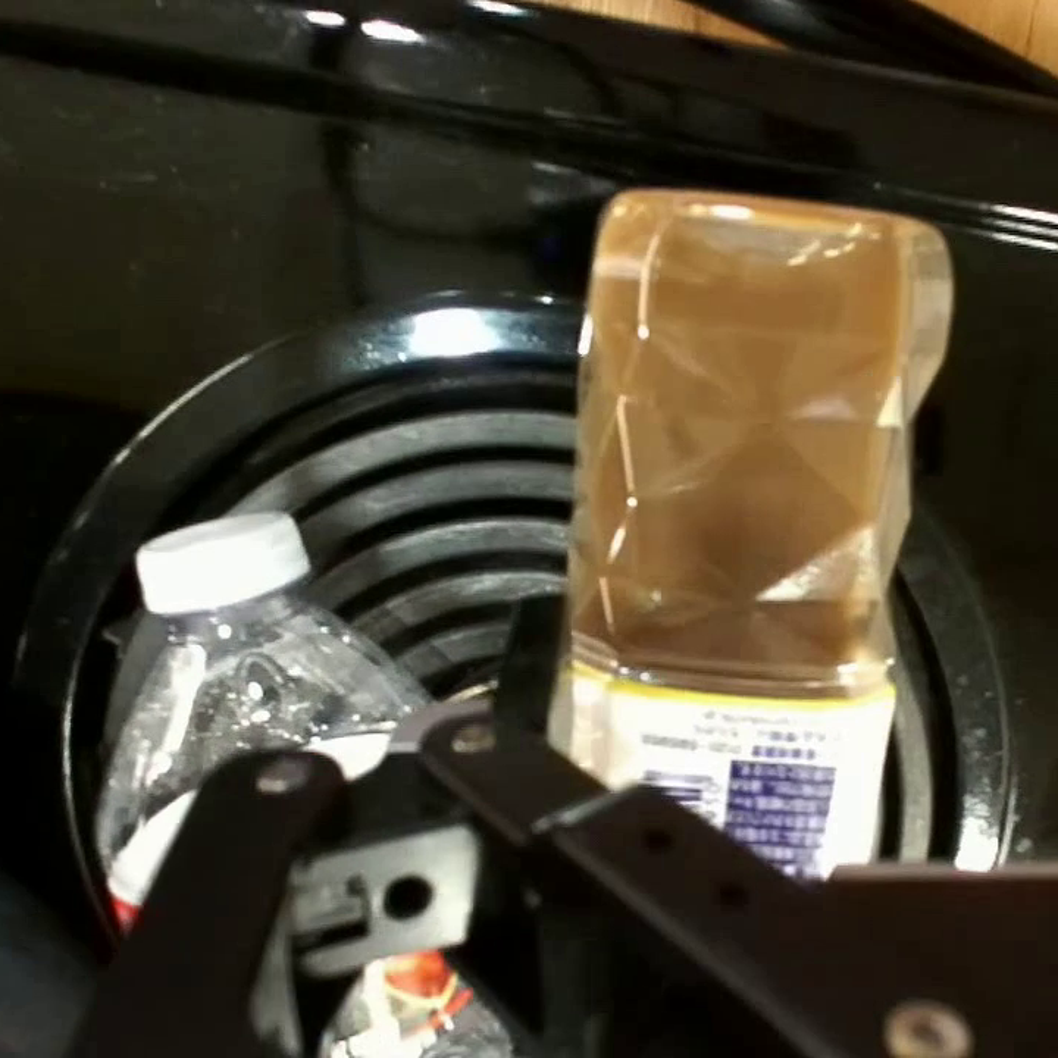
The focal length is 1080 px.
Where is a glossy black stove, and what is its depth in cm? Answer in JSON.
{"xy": [63, 196], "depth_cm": 22.8}
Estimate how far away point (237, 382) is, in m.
0.237
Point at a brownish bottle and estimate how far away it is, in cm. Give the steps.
Position in the image: (769, 303)
Endpoints: (577, 505), (895, 551)
Apparent size = √((895 − 577)² + (551 − 505)²) = 321 px
Physical size ≈ 5.9 cm
Distance = focal length × physical size ÷ apparent size = 1080 × 5.9 ÷ 321 = 19.9 cm
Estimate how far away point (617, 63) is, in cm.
22.2
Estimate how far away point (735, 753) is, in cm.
19.1
